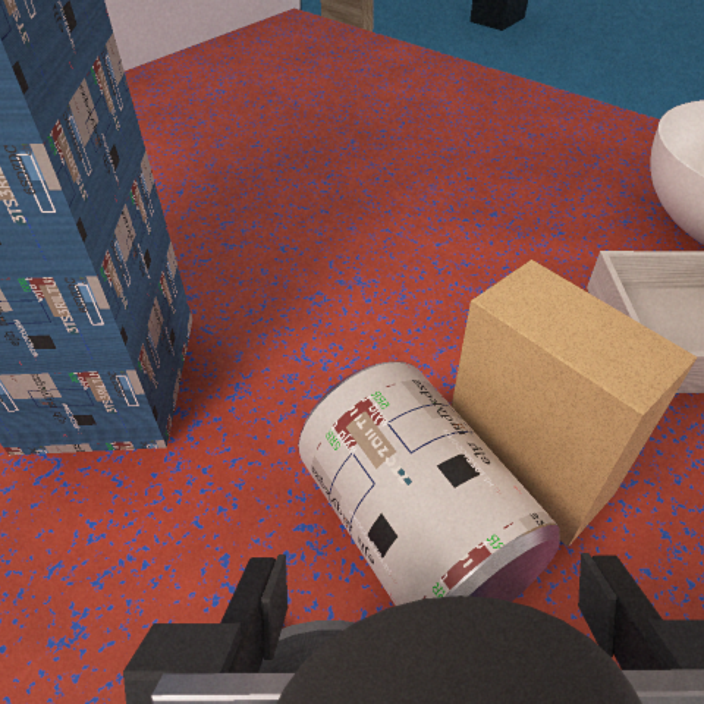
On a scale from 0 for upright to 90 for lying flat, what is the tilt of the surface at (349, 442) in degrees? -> 51 deg
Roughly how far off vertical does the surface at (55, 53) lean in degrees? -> 0 deg
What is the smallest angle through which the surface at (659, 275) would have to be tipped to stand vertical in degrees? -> 0 deg
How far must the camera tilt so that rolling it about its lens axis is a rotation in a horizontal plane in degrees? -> 43 deg
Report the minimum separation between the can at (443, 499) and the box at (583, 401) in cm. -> 0.7 cm
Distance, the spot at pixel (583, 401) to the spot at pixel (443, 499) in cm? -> 6.8 cm
